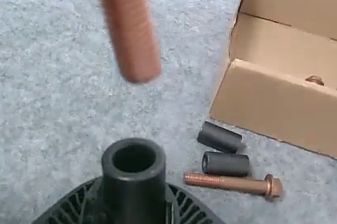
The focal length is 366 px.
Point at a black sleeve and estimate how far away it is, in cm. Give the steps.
Pixel: (134, 193)
Edge pixels: (102, 196), (165, 196)
Apparent size = 165 − 102 = 63 px
Real size ≈ 2.0 cm
Depth = focal length × real size ÷ apparent size = 366 × 2.0 ÷ 63 = 11.6 cm
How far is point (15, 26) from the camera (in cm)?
36.7
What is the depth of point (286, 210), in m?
0.29
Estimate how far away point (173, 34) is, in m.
0.40
